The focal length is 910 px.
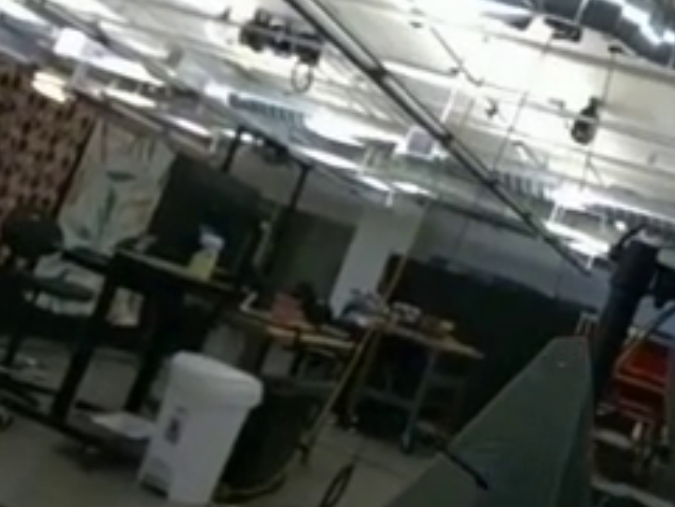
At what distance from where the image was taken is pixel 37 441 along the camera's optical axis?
461.5cm

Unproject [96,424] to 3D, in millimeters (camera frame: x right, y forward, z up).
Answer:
(-1088, 4647, -797)

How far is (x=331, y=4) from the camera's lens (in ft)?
17.304

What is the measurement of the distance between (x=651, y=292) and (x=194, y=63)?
497.1cm

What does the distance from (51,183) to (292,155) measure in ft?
4.676

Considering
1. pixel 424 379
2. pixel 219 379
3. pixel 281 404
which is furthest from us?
pixel 424 379

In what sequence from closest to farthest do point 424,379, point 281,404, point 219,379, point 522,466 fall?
1. point 522,466
2. point 219,379
3. point 281,404
4. point 424,379

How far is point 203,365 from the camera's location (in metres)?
4.425

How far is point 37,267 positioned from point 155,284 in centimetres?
109.8

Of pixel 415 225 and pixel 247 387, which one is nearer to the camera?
pixel 247 387

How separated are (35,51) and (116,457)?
264.3cm

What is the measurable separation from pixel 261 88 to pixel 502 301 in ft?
6.584

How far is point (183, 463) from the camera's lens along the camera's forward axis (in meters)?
4.336

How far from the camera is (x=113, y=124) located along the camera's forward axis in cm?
611.6

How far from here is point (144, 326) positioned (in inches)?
211.93

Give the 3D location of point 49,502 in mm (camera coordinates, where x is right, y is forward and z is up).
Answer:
(-1065, 3835, -950)

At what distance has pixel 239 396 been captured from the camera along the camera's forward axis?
4351 millimetres

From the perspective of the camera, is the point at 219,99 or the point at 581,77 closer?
the point at 581,77

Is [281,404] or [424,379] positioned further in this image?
[424,379]

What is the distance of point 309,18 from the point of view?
5167 mm

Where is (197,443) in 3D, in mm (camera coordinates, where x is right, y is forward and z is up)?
(-594, 4335, -848)

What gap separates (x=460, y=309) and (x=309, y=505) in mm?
1564

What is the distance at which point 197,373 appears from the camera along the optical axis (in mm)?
4351
